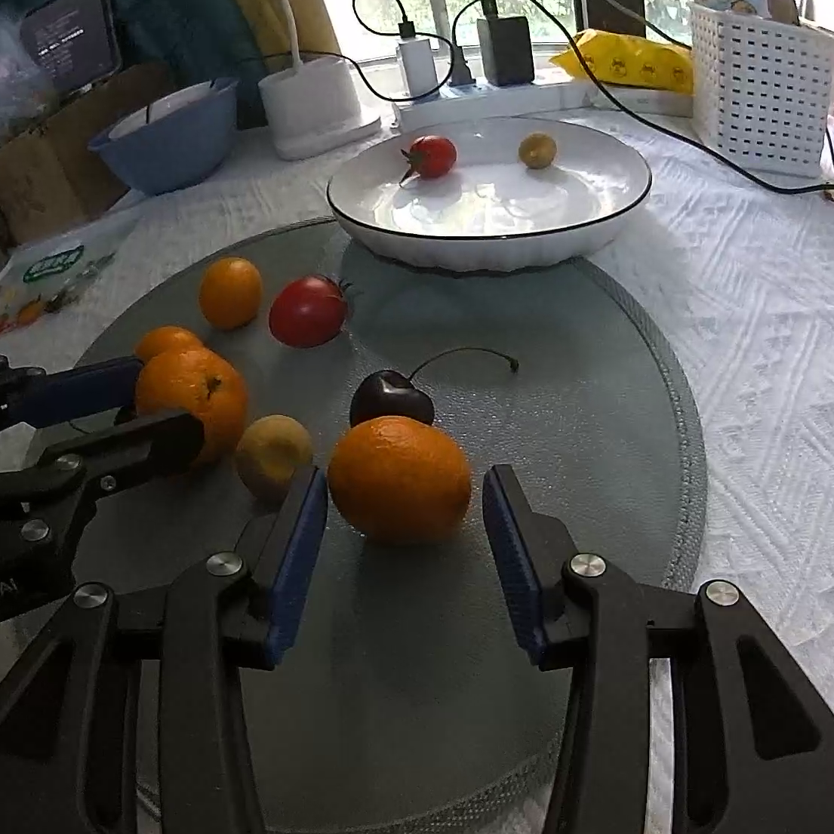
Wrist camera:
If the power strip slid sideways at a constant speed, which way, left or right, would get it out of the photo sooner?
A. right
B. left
A
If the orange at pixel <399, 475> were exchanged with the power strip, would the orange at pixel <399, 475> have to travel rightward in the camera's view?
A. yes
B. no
A
